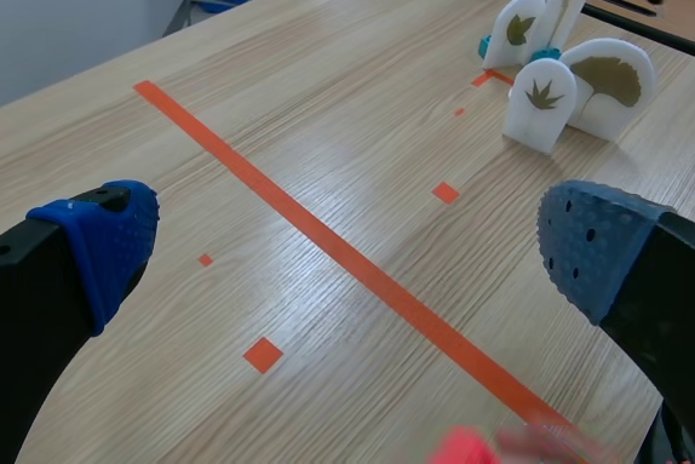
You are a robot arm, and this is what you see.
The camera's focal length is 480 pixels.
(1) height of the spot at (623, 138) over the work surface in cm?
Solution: Its height is 0.0cm.
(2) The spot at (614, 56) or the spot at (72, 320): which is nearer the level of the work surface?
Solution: The spot at (614, 56) is lower.
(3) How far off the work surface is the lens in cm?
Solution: The camera is at 32.2cm.
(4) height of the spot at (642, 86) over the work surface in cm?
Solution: Its height is 7.3cm.
